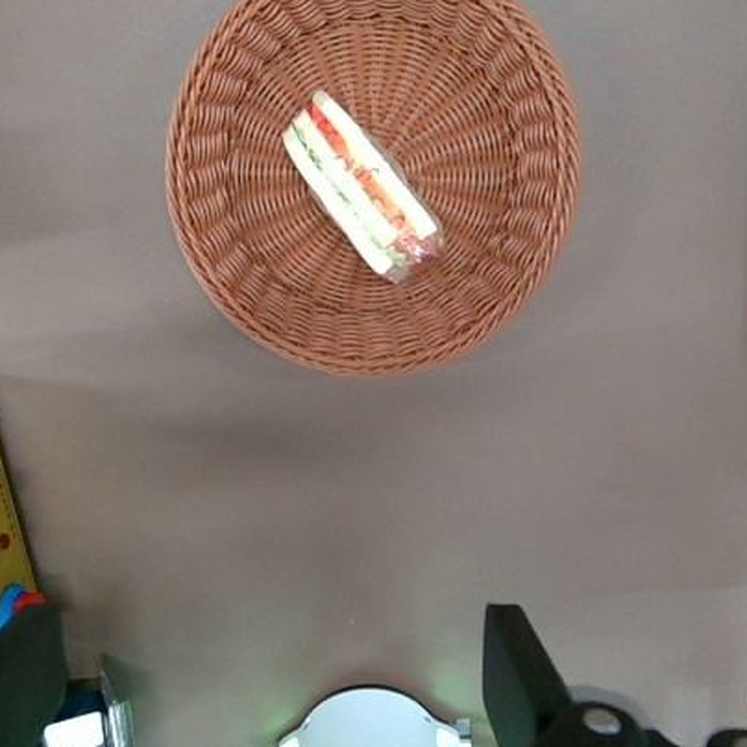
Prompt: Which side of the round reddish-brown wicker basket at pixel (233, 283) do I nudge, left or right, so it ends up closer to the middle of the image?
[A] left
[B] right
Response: A

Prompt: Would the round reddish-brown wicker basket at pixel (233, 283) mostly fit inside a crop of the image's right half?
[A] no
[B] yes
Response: A

